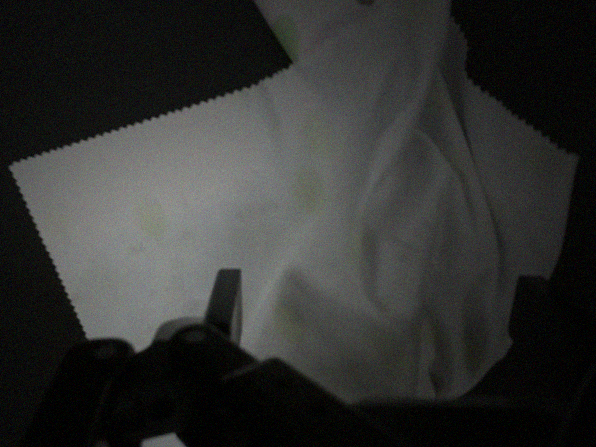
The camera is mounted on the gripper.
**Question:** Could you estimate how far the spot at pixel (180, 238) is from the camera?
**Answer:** 205 millimeters.

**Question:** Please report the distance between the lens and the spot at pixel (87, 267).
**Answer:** 211 millimeters.

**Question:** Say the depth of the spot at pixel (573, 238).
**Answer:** 200 millimeters.

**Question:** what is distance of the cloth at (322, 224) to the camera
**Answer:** 192 millimeters.

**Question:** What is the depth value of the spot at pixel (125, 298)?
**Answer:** 214 millimeters.

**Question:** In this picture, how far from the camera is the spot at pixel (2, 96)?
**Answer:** 192 millimeters.

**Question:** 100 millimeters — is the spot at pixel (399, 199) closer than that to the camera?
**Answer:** Nope.

